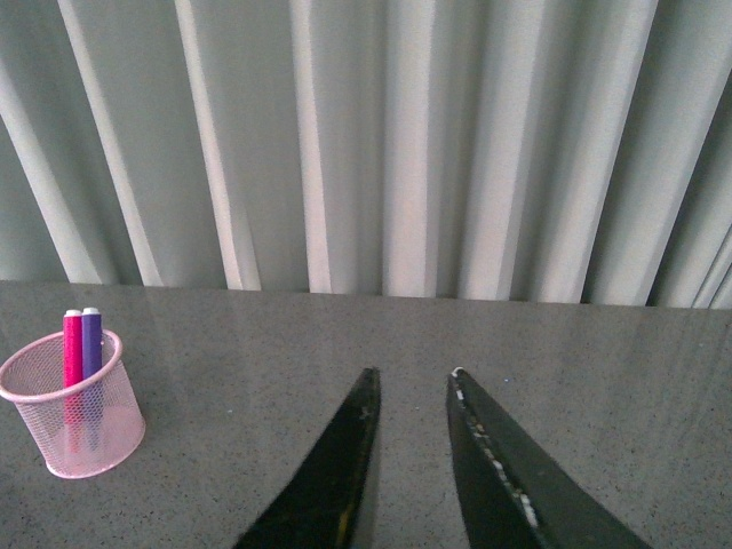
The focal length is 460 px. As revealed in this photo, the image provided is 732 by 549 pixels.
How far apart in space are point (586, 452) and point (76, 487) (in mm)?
445

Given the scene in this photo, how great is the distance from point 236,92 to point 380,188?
215 mm

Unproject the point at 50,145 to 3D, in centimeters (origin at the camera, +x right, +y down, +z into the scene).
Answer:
(-40.3, -17.1, 57.5)

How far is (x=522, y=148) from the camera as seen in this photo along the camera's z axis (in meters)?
0.53

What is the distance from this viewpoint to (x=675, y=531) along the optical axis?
0.34 metres

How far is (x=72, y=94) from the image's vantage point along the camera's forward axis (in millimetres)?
573

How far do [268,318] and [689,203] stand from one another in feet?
1.84

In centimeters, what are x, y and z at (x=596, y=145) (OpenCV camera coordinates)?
(26.2, -15.3, 51.6)

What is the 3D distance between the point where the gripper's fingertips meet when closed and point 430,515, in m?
0.31

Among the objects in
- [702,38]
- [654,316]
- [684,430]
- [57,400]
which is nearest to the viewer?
[57,400]

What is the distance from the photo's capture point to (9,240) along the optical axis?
0.68 m

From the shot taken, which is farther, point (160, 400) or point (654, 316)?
point (654, 316)

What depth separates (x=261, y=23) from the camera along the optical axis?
514mm

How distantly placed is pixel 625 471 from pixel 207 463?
1.196 ft

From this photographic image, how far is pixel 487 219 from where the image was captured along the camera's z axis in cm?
58.5

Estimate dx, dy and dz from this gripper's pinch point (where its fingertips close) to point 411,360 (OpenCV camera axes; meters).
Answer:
(0.044, 0.071, 0.427)

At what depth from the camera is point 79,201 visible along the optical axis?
2.062 ft

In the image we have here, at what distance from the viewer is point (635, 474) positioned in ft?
1.27

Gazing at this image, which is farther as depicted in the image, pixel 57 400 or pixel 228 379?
pixel 228 379

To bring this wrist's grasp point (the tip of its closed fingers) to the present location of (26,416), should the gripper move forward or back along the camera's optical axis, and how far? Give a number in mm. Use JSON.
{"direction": "forward", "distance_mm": 243}

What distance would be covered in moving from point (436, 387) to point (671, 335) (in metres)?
0.32

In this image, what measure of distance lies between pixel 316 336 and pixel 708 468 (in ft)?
1.35

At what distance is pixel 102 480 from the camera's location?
0.39 metres

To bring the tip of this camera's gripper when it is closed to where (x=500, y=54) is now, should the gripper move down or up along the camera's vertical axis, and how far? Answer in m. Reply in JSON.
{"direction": "up", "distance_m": 0.269}

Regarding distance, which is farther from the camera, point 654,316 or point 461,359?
point 654,316

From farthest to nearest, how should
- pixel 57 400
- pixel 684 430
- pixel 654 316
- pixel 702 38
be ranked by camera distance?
pixel 654 316 → pixel 702 38 → pixel 684 430 → pixel 57 400

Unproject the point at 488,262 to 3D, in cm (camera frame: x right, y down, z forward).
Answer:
(16.5, -2.4, 61.6)
